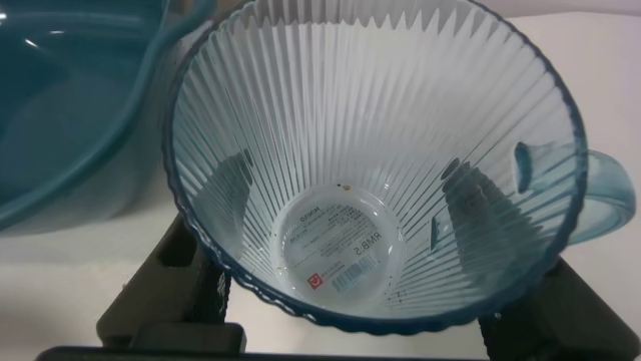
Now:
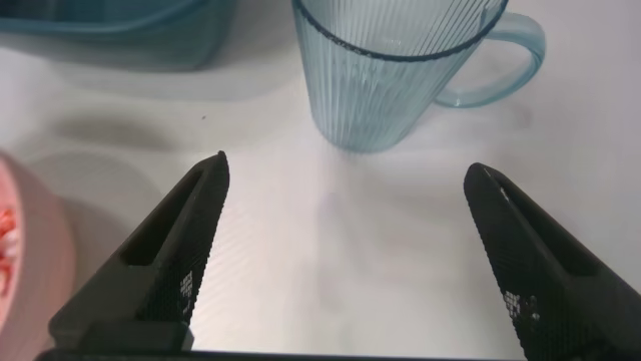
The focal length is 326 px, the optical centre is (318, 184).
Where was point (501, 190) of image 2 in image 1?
on the gripper
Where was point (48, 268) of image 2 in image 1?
out of view
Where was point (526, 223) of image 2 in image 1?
on the gripper
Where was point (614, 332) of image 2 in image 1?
on the gripper
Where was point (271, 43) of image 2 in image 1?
hidden
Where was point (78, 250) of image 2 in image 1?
out of view
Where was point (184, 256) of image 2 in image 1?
on the gripper
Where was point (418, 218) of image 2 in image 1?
out of view
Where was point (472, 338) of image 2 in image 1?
out of view
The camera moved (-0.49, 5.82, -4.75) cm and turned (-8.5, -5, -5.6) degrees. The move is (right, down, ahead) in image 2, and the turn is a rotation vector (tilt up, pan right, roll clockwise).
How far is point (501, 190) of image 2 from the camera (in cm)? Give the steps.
Match in image 1: it moves with the camera, so can't triangulate
Depth: about 10.1 cm
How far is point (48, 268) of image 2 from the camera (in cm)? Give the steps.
Match in image 1: out of view, so can't triangulate
Depth: about 13.8 cm
